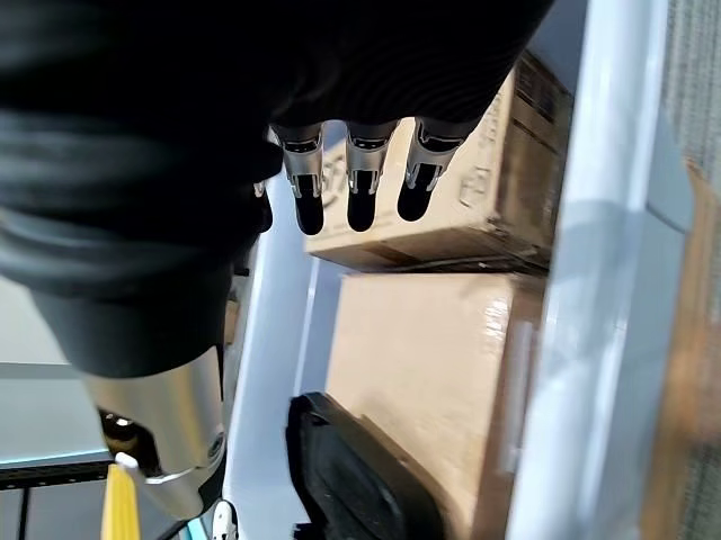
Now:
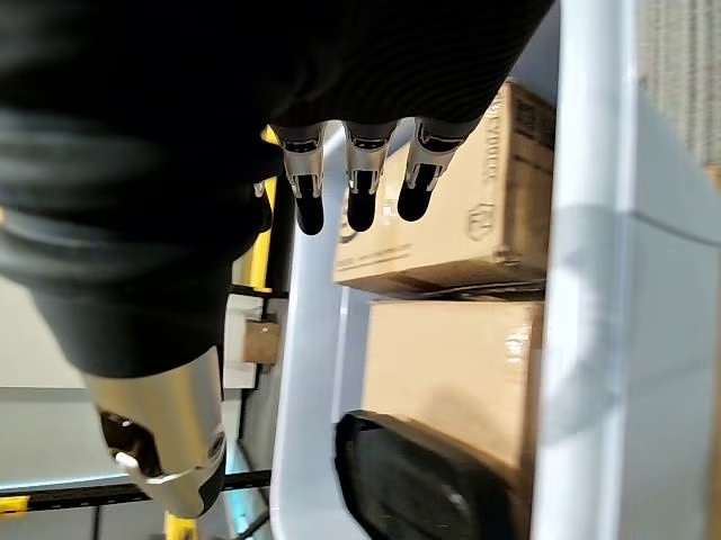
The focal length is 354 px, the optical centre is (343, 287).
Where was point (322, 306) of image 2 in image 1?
[290, 278]
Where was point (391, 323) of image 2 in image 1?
[363, 298]
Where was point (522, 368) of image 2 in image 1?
[499, 341]
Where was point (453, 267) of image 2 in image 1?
[438, 236]
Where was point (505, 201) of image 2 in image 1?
[501, 167]
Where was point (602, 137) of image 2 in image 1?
[625, 89]
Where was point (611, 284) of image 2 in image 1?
[623, 246]
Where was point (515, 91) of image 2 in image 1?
hidden
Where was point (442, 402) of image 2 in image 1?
[414, 377]
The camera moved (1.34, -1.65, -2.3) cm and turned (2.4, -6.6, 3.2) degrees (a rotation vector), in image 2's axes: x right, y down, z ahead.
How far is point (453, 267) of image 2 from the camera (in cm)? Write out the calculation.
In image 1: (438, 236)
Lens distortion: small
Without the rotation = (438, 236) rotated by (-2.4, 6.6, -3.2) degrees = (480, 243)
Parallax in x = 480 - 453 = 27 px
Pixels from centre = 480 - 343 = 137 px
Depth = (focal length × move right - pixels from centre × move ahead) / parallax = (354 × 1.34 - 137 × (-2.3)) / 27 = (474.36 - (-315.1)) / 27 = 789.46 / 27 = 29.2 cm
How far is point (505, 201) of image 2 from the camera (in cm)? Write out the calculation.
In image 1: (501, 167)
Lens distortion: small
Without the rotation = (501, 167) rotated by (-2.4, 6.6, -3.2) degrees = (543, 167)
Parallax in x = 543 - 505 = 38 px
Pixels from centre = 543 - 343 = 200 px
Depth = (focal length × move right - pixels from centre × move ahead) / parallax = (354 × 1.34 - 200 × (-2.3)) / 38 = (474.36 - (-460)) / 38 = 934.36 / 38 = 24.6 cm
